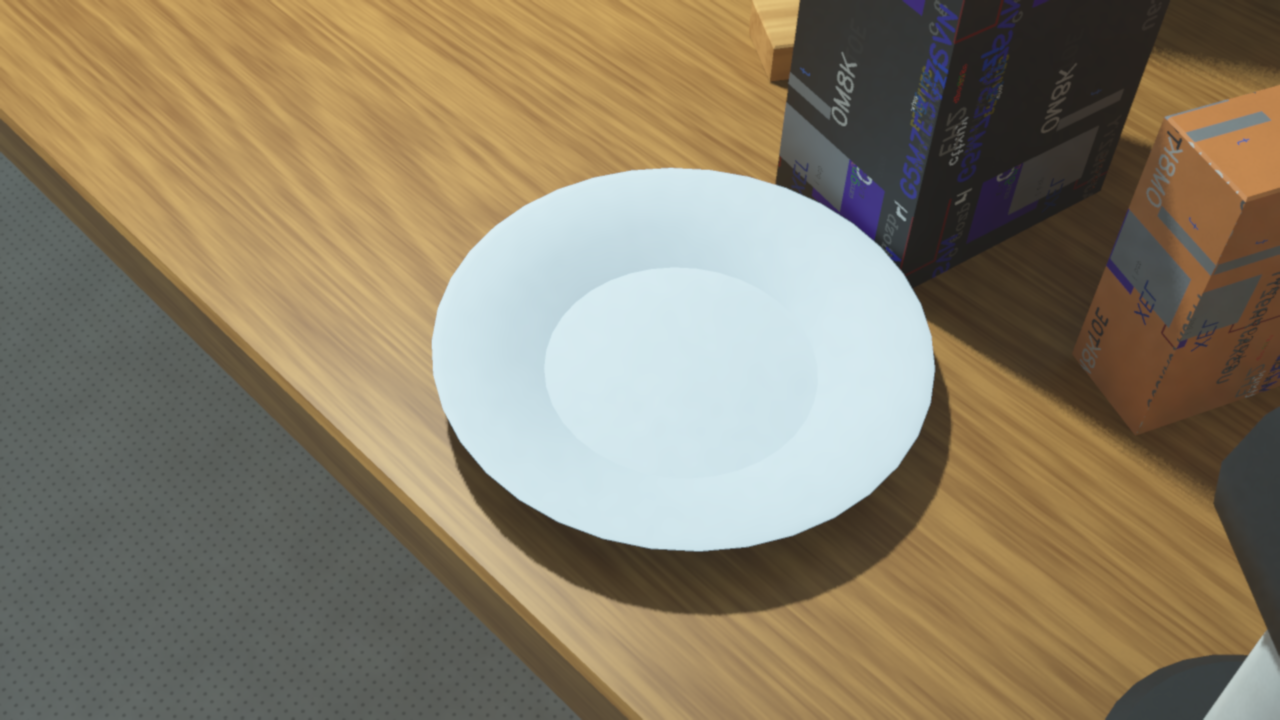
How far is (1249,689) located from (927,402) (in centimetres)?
14.6

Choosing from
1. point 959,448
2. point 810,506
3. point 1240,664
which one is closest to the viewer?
point 1240,664

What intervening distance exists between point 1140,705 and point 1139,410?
0.11m

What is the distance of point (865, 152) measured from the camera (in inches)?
17.59

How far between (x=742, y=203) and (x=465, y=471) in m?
0.13

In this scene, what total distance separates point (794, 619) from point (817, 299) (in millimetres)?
110

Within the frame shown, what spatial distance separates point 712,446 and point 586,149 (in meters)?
0.14

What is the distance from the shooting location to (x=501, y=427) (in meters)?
0.41

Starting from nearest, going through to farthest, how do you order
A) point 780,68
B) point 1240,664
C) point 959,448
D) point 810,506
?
point 1240,664 → point 810,506 → point 959,448 → point 780,68

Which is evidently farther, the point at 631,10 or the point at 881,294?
the point at 631,10

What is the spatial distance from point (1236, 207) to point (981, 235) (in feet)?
0.38

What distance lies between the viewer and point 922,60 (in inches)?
15.95

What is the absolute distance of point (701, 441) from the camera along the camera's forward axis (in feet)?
1.39

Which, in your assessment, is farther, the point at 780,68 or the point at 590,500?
the point at 780,68

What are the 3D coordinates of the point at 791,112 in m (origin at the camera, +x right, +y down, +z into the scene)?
(0.049, -0.080, 0.473)

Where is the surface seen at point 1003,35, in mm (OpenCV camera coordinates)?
(100, -89, 402)

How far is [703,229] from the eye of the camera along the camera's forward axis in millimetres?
472

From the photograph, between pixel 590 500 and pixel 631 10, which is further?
pixel 631 10

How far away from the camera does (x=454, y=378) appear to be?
16.60 inches

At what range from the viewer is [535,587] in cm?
39.6

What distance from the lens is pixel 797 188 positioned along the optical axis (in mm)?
489

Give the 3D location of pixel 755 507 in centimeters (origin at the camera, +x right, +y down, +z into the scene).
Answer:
(3.1, 4.0, 39.9)

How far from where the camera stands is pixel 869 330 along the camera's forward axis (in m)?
0.44
